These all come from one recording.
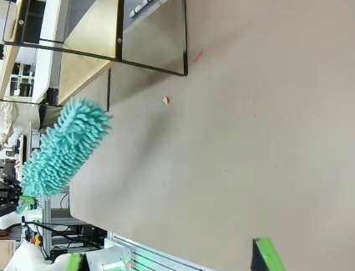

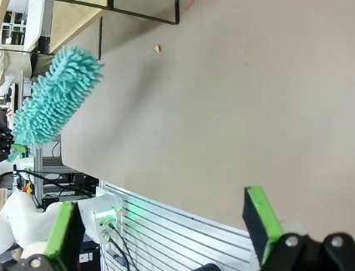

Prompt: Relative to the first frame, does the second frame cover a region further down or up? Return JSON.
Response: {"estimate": "down"}

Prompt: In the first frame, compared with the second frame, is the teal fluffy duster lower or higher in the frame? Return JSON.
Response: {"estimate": "lower"}

